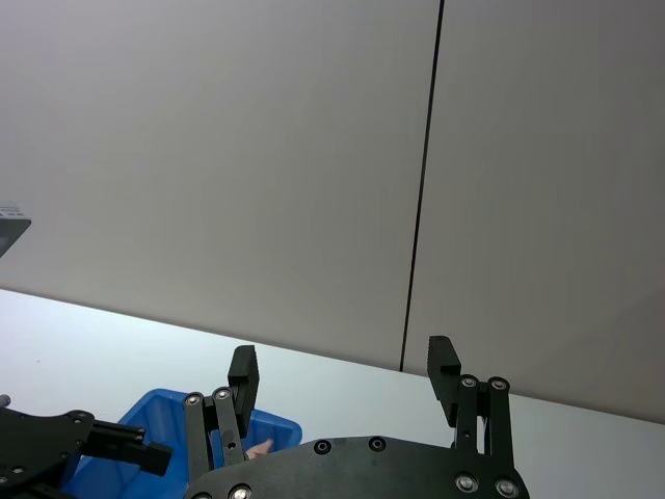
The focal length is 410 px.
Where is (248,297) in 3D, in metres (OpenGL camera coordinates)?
(-0.125, -0.073, -0.626)

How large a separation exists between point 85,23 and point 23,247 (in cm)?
42.4

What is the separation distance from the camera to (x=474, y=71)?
431 mm

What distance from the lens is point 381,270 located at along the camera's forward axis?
0.545 m

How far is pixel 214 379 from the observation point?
564 millimetres

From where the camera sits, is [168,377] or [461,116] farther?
[168,377]

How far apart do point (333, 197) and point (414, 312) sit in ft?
0.620

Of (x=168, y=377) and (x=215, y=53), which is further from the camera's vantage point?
(x=168, y=377)

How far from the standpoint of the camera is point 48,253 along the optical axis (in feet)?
2.368

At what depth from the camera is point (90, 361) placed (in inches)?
23.35

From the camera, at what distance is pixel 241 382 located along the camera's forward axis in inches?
5.87

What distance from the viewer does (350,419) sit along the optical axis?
50.2 centimetres

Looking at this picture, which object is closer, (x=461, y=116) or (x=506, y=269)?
(x=461, y=116)

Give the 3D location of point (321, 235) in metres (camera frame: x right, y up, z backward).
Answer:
(-0.012, 0.019, -0.553)

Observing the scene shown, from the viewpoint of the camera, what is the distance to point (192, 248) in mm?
625

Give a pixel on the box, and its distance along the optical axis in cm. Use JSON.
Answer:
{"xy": [159, 415], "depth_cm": 44.3}

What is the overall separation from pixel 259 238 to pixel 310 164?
5.29 inches

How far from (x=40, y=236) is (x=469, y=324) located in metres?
0.725
